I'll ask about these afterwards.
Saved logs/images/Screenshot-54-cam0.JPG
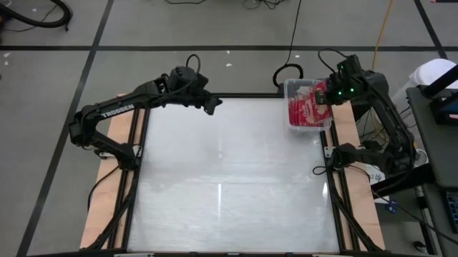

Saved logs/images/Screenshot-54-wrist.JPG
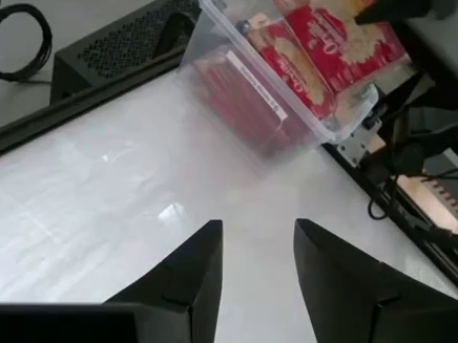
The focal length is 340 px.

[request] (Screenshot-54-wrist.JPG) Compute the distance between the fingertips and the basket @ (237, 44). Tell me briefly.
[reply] It measures 33.5 centimeters.
